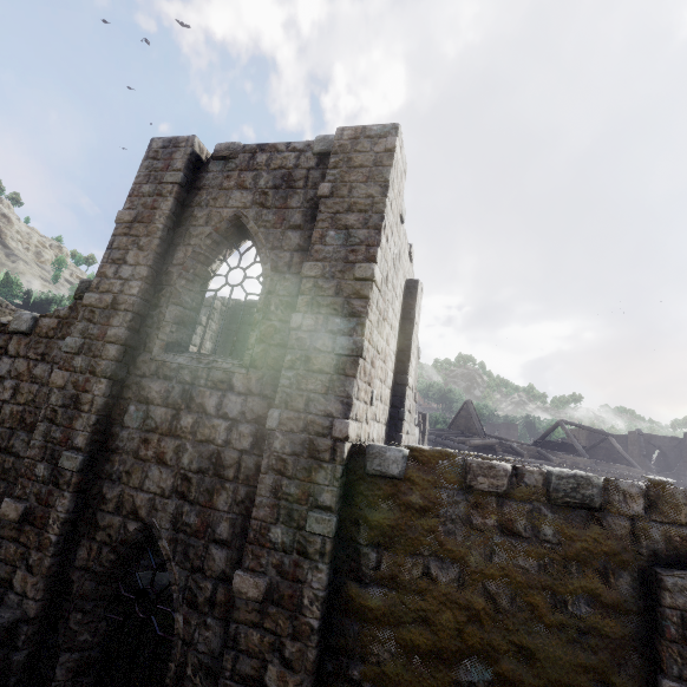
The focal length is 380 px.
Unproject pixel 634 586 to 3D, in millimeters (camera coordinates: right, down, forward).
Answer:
(3612, 2998, 4652)

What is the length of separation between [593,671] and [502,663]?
1.03 m

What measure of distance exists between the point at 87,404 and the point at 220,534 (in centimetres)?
347

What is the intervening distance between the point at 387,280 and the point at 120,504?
625cm

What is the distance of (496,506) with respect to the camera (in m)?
5.28

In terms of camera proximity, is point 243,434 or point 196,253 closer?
point 243,434

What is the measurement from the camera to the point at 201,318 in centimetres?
1687

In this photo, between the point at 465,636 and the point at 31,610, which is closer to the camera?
the point at 465,636

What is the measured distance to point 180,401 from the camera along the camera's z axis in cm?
704

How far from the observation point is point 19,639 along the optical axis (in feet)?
20.5

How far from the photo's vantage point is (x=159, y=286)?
26.1ft

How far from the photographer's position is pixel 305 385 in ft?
20.2

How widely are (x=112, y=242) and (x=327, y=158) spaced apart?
4.94 meters

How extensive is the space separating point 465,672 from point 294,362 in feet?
15.7

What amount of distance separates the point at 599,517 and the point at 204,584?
580 centimetres

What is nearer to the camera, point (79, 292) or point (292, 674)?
point (292, 674)

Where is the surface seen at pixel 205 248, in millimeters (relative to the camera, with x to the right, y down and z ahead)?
(-2881, -2014, 7983)

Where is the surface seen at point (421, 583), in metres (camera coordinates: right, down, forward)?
(1.09, 3.30, 5.27)

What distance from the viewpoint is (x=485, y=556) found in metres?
5.16

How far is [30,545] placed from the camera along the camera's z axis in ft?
21.9

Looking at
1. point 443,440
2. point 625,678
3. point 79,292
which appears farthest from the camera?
point 443,440

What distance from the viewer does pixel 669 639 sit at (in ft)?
13.8

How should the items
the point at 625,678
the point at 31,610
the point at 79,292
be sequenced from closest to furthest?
the point at 625,678 < the point at 31,610 < the point at 79,292
